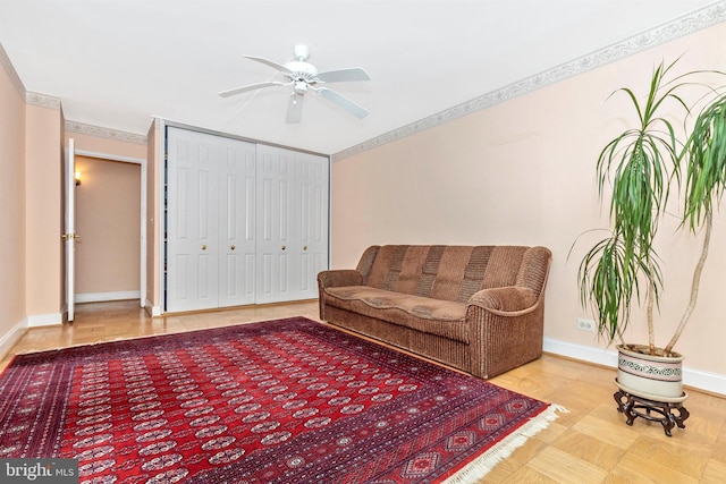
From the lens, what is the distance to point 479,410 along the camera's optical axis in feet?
6.23

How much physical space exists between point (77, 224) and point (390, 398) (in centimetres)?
623

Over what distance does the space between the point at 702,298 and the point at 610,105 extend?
153 cm

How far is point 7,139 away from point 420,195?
415 cm

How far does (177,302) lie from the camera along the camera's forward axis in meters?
4.52

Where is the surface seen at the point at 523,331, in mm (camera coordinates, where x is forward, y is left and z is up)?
(2627, -1243, -694)

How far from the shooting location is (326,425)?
1.75 m

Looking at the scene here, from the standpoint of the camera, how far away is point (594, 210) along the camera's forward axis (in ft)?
8.91

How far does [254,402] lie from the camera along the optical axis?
2.00 m

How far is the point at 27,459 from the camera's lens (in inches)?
56.3

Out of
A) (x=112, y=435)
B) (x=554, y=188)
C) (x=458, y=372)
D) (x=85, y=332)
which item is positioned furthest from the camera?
(x=85, y=332)

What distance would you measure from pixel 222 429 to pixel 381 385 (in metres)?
0.99

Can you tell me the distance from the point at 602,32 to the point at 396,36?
1508mm

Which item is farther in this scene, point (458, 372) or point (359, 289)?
point (359, 289)

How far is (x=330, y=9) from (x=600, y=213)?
2.52 meters

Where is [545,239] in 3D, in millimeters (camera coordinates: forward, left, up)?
(3023, -1623, 20)

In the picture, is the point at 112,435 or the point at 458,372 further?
the point at 458,372

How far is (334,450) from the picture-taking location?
1.53m

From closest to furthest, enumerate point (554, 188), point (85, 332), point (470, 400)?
point (470, 400) < point (554, 188) < point (85, 332)

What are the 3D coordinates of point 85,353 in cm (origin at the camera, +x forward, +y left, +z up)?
(288, 236, -95)

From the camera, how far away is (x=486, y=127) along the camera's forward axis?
11.6 feet

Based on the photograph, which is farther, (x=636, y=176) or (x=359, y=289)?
(x=359, y=289)

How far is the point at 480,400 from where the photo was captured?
2025 millimetres
